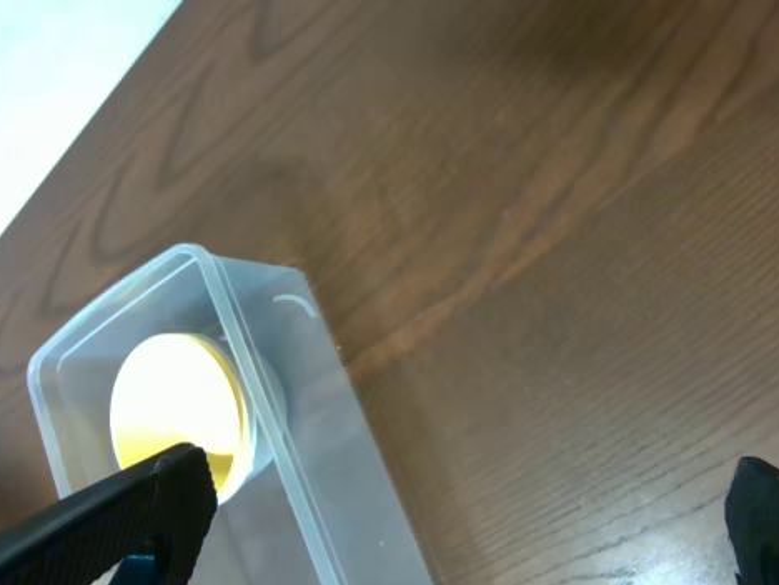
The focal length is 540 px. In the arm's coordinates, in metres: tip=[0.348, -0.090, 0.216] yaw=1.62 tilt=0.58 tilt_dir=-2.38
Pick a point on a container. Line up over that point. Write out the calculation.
Container: at (310, 539)
Spot straight below the gripper: (625, 361)
Gap right in the image: about -0.142 m
Gap up in the image: about -0.087 m
Image right, in the arm's axes = (cos(yaw), sin(yaw)) = (cos(1.62), sin(1.62)) = (-0.049, 0.999)
Image up, in the arm's axes = (-sin(yaw), cos(yaw)) = (-0.999, -0.049)
Move = gap right * image right + gap up * image up = -0.142 * (-0.049, 0.999) + (-0.087) * (-0.999, -0.049) = (0.094, -0.138) m
Goal = tip + move = (0.348, -0.090) + (0.094, -0.138) = (0.442, -0.228) m
Length of the move = sqrt(0.094^2 + (-0.138)^2) = 0.167 m
Lined up before the move (within 0.02 m)? 0.167 >= 0.02, so no
